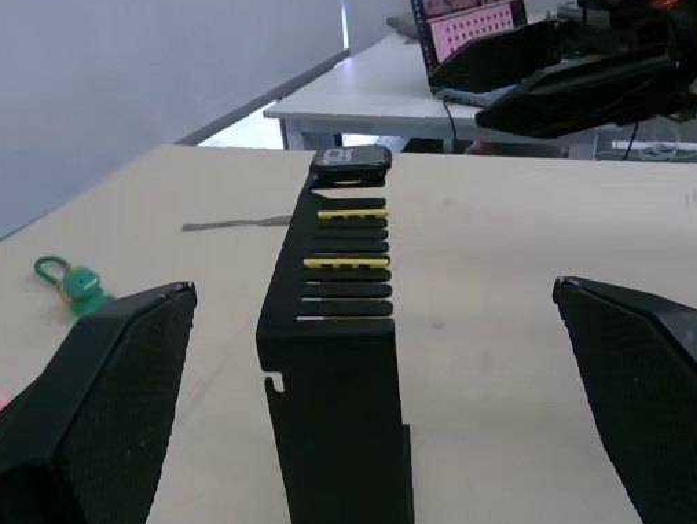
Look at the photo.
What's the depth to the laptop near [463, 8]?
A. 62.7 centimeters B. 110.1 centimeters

B. 110.1 centimeters

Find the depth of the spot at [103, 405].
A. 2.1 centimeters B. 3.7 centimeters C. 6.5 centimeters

C. 6.5 centimeters

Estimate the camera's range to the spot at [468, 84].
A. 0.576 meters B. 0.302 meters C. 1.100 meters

B. 0.302 meters

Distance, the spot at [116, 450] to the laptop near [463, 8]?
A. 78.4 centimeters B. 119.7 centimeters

B. 119.7 centimeters

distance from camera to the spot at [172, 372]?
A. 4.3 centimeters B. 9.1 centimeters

B. 9.1 centimeters

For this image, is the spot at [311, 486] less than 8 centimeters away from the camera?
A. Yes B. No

B. No

